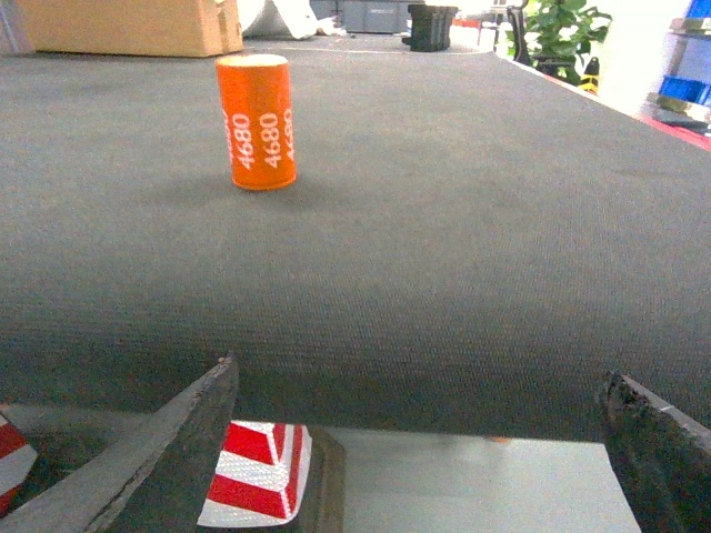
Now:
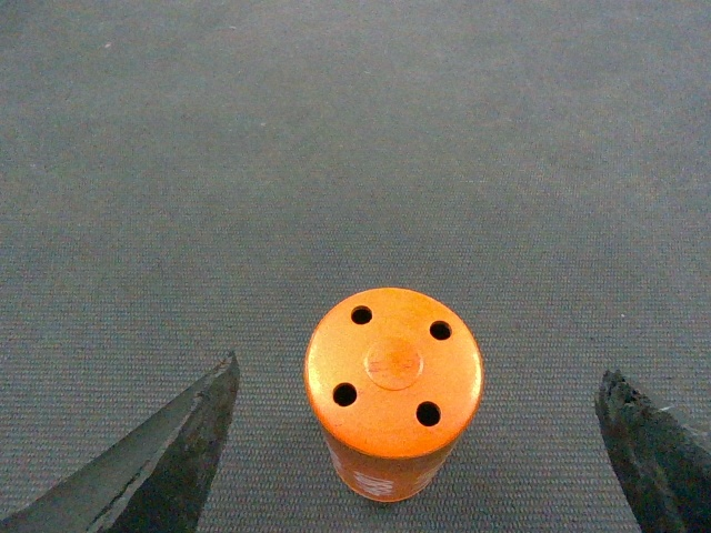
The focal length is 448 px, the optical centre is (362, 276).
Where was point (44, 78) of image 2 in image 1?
[113, 99]
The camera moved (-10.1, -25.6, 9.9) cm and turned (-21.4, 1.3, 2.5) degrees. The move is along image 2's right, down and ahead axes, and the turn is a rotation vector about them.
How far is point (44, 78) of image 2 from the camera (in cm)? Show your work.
In image 1: (113, 99)
Lens distortion: small
Without the rotation = (113, 99) rotated by (21.4, -1.3, -2.5) degrees = (16, -130)
Parallax in y = -130 - 78 = -208 px
Pixels from centre = -130 - 276 = -406 px
Depth = (focal length * move down - pixels from centre * move ahead) / parallax = (448 * (-25.6) - (-406) * 9.9) / (-208) = (-11468.8 - (-4019.4)) / (-208) = -7449.4 / (-208) = 35.8 cm
